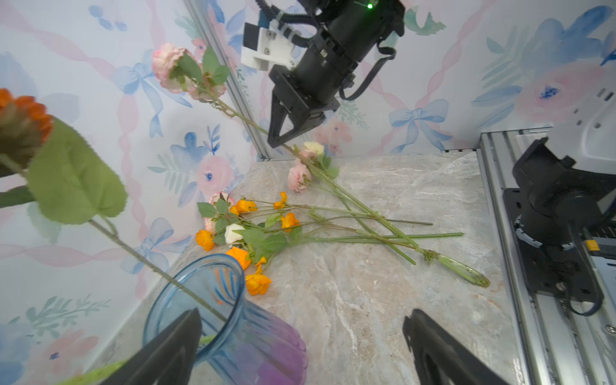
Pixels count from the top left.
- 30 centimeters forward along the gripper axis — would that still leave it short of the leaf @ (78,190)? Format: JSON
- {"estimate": false}
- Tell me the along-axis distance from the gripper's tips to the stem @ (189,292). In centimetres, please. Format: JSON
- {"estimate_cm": 10.7}
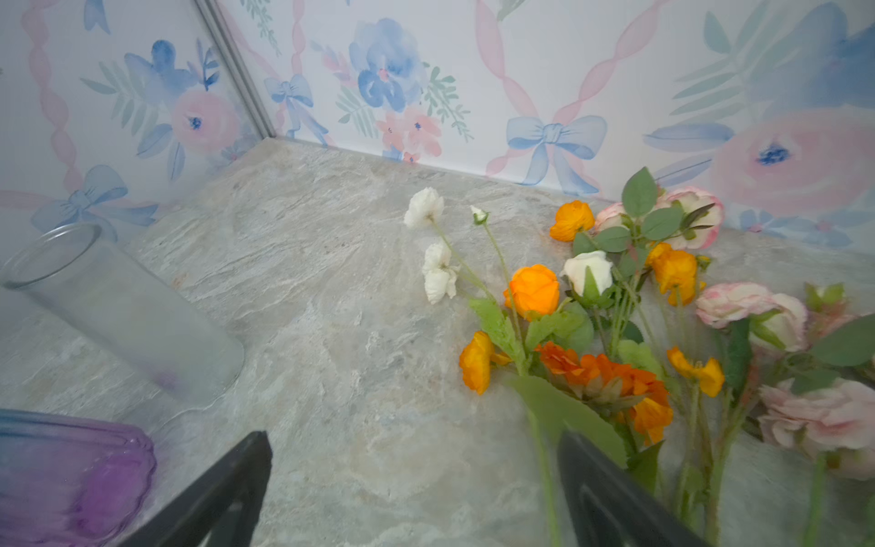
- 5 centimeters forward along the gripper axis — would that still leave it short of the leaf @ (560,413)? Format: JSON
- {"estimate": true}
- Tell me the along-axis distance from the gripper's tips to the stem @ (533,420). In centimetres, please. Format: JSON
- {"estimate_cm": 13.4}
